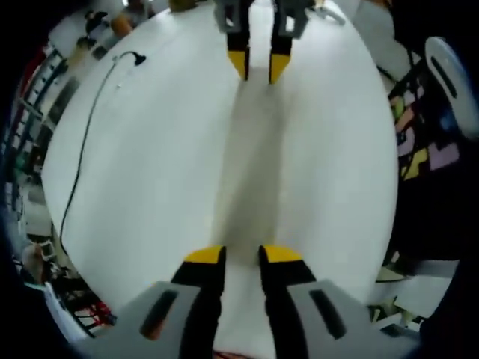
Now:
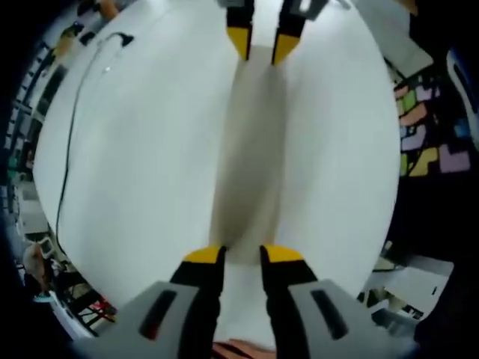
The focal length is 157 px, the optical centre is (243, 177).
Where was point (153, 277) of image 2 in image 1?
[154, 279]
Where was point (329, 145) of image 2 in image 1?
[324, 153]
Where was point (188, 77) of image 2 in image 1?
[195, 95]
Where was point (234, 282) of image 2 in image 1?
[234, 286]
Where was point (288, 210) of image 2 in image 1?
[286, 214]
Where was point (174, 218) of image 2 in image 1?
[179, 221]
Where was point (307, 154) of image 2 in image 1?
[303, 162]
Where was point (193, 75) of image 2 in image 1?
[199, 93]
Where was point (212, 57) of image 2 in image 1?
[216, 77]
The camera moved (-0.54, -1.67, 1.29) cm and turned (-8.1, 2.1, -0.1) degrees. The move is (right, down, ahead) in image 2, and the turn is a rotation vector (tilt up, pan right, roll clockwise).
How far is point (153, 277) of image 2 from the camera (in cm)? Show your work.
Same point in image 1: (154, 279)
Lens distortion: too large to triangulate
Depth by eye ≈ 14.5 cm
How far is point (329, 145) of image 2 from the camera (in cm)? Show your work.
Same point in image 1: (324, 153)
Lens distortion: too large to triangulate
Depth by eye ≈ 15.6 cm
